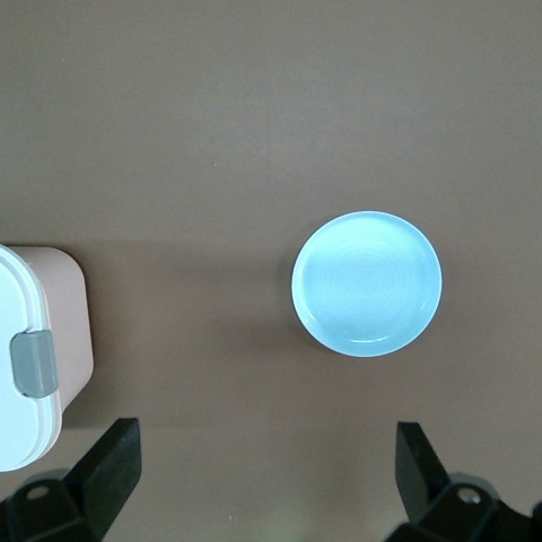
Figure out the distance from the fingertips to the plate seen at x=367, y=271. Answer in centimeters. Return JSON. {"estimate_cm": 40.0}
